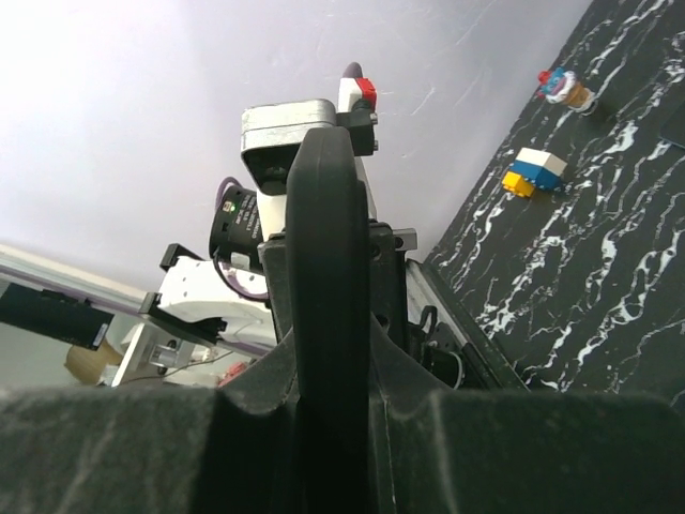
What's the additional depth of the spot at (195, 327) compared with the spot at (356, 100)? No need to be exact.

307 millimeters.

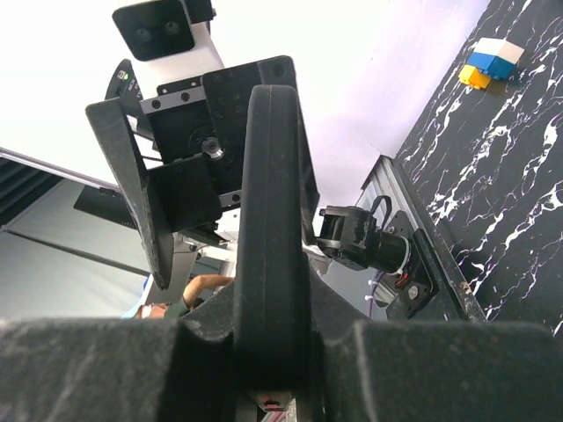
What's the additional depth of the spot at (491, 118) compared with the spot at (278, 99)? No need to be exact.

375 millimeters.

